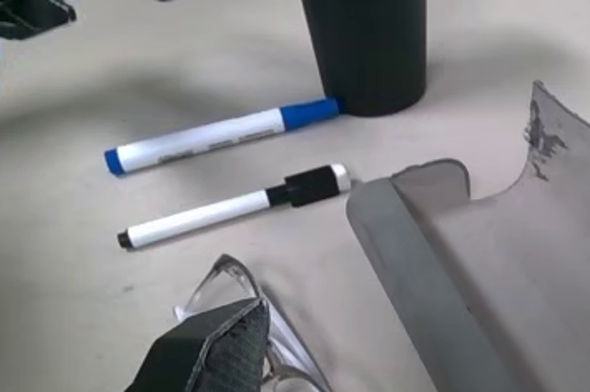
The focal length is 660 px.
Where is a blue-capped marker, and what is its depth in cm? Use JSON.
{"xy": [138, 155], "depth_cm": 34.3}
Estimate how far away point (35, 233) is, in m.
0.313
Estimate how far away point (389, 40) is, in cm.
33.1
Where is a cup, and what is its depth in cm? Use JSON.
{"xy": [364, 63], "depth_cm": 34.0}
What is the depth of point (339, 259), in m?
0.285
